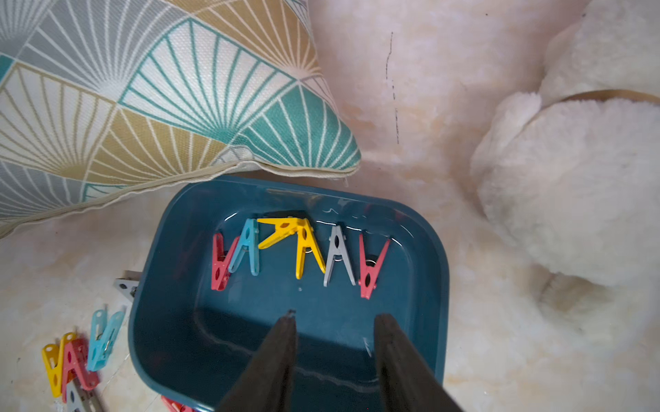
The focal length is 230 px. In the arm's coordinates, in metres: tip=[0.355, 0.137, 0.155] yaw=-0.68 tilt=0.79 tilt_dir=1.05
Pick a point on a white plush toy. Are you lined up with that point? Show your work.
White plush toy: at (564, 172)
Spot straight below the gripper: (356, 305)
Offset right in the picture ≈ 0.131 m
Offset up in the picture ≈ 0.078 m
Picture right, in the arm's axes = (cos(yaw), sin(yaw)) = (cos(-0.68), sin(-0.68)) = (0.778, -0.629)
Picture up, in the arm's axes = (-sin(yaw), cos(yaw)) = (0.629, 0.778)
Move = offset right × picture right + offset up × picture up = 0.131 × (0.778, -0.629) + 0.078 × (0.629, 0.778) = (0.151, -0.022) m
Target = tip + move = (0.355, 0.137) + (0.151, -0.022) = (0.506, 0.115) m
Distance to move = √(0.151² + (-0.022)²) = 0.153 m
Lined up (within 0.02 m)? 0.153 ≥ 0.02, so no
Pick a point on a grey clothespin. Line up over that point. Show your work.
Grey clothespin: at (338, 245)
Spot straight below the gripper: (356, 305)
Offset right in the picture ≈ -0.017 m
Offset up in the picture ≈ 0.054 m
Picture right, in the arm's axes = (cos(yaw), sin(yaw)) = (cos(-0.68), sin(-0.68)) = (0.778, -0.629)
Picture up, in the arm's axes = (-sin(yaw), cos(yaw)) = (0.629, 0.778)
Move = offset right × picture right + offset up × picture up = -0.017 × (0.778, -0.629) + 0.054 × (0.629, 0.778) = (0.021, 0.053) m
Target = tip + move = (0.355, 0.137) + (0.021, 0.053) = (0.376, 0.190) m
Distance to move = √(0.021² + 0.053²) = 0.057 m
Lined up before moving (within 0.02 m)? 0.057 ≥ 0.02, so no
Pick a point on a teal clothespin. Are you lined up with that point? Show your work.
Teal clothespin: at (104, 333)
Spot straight below the gripper: (356, 305)
Offset right in the picture ≈ -0.278 m
Offset up in the picture ≈ -0.030 m
Picture right, in the arm's axes = (cos(yaw), sin(yaw)) = (cos(-0.68), sin(-0.68)) = (0.778, -0.629)
Picture up, in the arm's axes = (-sin(yaw), cos(yaw)) = (0.629, 0.778)
Move = offset right × picture right + offset up × picture up = -0.278 × (0.778, -0.629) + (-0.030) × (0.629, 0.778) = (-0.235, 0.152) m
Target = tip + move = (0.355, 0.137) + (-0.235, 0.152) = (0.120, 0.289) m
Distance to move = √((-0.235)² + 0.152²) = 0.280 m
Lined up (within 0.02 m)? 0.280 ≥ 0.02, so no
